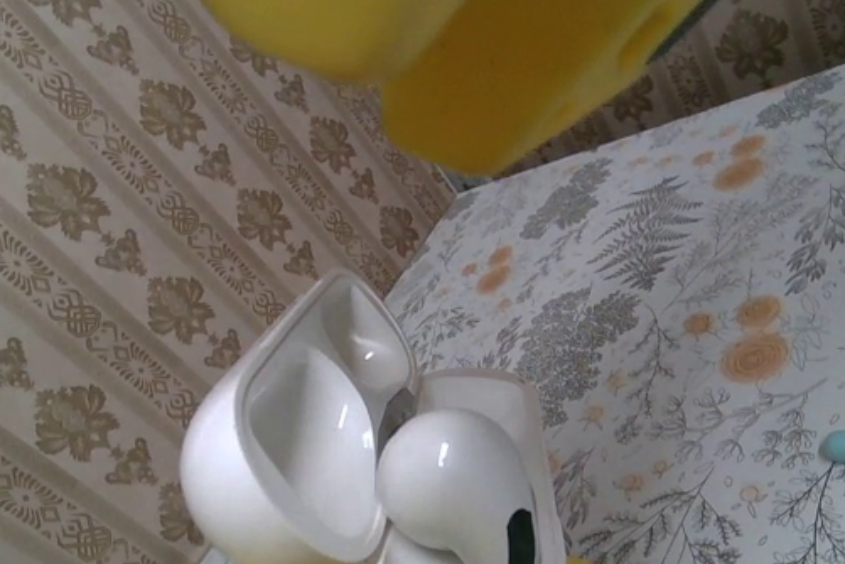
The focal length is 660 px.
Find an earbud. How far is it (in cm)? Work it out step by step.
Pixel: (451, 483)
Edges: (397, 434), (534, 551)
Size in the image = √((534 − 397)² + (551 − 434)²) = 180 px
Physical size ≈ 1.8 cm
Distance from the camera = focal length × physical size / size in the image = 660 × 1.8 / 180 = 6.6 cm
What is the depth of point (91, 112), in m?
0.599
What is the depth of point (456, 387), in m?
0.099
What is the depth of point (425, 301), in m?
0.712
